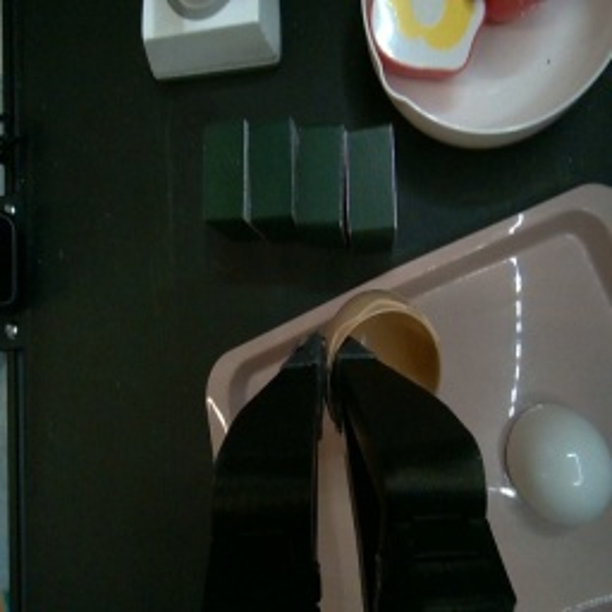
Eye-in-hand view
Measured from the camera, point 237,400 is 22.2 cm away.
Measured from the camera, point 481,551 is 6.8 cm away.
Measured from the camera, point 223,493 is 7.1 cm away.
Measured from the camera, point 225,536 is 7.1 cm away.
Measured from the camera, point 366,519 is 10.4 cm away.
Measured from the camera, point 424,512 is 7.1 cm away.
